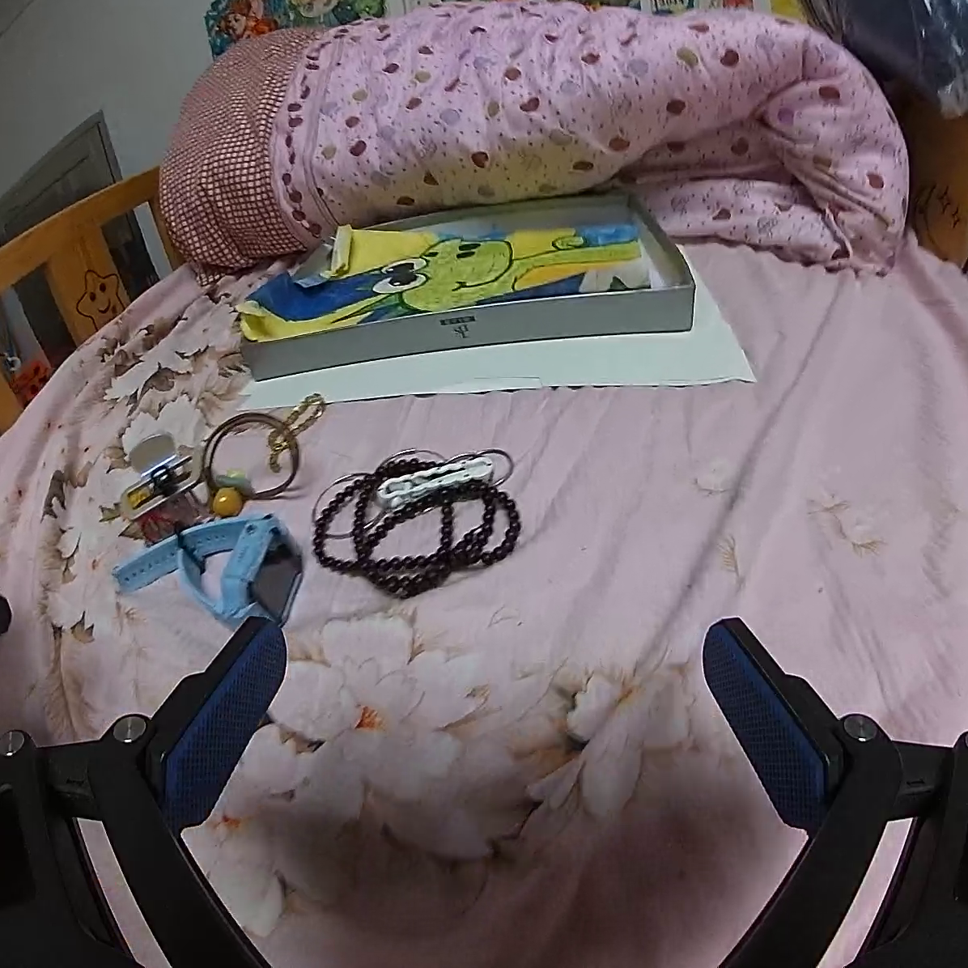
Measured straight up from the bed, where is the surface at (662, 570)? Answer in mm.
0 millimeters.
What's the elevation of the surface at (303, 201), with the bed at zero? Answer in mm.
107 millimeters.
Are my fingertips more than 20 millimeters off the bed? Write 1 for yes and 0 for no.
1.
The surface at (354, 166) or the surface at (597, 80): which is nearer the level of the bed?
The surface at (354, 166).
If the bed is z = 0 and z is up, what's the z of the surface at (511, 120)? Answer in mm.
148 millimeters.
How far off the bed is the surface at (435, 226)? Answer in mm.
37 millimeters.
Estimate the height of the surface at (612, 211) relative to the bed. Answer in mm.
31 millimeters.
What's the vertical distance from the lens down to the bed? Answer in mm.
169 millimeters.
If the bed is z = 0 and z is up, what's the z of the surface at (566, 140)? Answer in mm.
122 millimeters.
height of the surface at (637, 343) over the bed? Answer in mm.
0 millimeters.
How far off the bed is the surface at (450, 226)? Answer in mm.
34 millimeters.
